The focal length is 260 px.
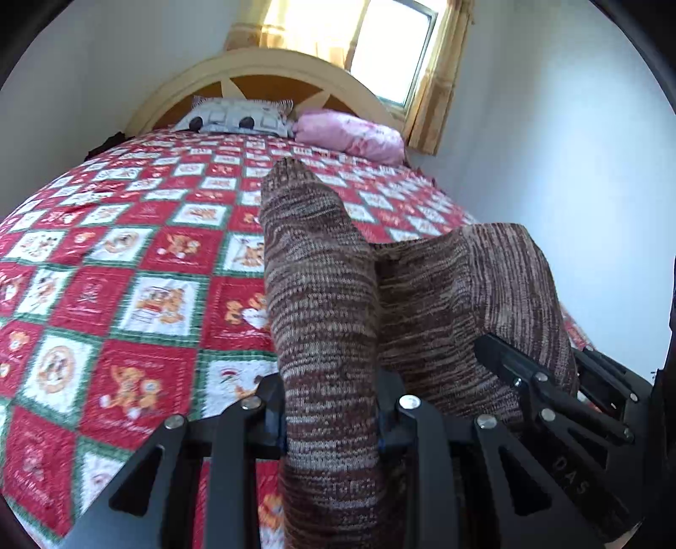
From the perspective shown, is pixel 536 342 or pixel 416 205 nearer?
pixel 536 342

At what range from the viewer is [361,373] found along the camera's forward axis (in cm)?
8.7

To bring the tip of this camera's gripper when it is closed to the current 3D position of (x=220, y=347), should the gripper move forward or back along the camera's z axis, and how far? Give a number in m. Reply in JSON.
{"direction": "forward", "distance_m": 0.065}

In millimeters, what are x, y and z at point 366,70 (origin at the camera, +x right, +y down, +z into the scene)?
(237, -1434, 1244)

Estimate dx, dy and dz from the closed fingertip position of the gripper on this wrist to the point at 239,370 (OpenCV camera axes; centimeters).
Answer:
(-7.0, 2.9, 5.4)

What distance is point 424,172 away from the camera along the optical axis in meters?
1.706

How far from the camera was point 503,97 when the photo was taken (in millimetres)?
1256

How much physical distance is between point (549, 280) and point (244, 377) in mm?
221

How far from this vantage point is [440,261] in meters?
0.152

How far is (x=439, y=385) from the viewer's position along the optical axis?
0.427ft

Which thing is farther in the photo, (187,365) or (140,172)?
(140,172)

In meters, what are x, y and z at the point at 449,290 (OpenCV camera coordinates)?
(0.071, 0.001, 0.144)

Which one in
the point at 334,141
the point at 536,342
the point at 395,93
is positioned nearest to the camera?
the point at 536,342

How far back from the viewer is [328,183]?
25.50 inches

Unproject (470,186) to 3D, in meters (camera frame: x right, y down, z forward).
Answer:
(1.127, -0.820, 1.749)

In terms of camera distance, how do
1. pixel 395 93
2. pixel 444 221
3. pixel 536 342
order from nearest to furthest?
pixel 536 342 < pixel 444 221 < pixel 395 93

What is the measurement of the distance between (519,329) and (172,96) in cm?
183.0

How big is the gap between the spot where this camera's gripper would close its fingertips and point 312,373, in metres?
0.047

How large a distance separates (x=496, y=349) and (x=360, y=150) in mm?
1243

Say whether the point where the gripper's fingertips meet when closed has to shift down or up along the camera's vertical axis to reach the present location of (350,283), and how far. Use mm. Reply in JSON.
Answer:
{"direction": "up", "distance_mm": 37}

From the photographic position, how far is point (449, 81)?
1196 millimetres

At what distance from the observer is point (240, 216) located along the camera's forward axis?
38.3 centimetres

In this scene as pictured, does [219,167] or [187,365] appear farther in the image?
[219,167]

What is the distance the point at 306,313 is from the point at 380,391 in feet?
0.132

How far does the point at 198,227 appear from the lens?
12.98 inches

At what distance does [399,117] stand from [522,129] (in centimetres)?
92.7

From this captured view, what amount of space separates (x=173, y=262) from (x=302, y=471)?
0.269 m
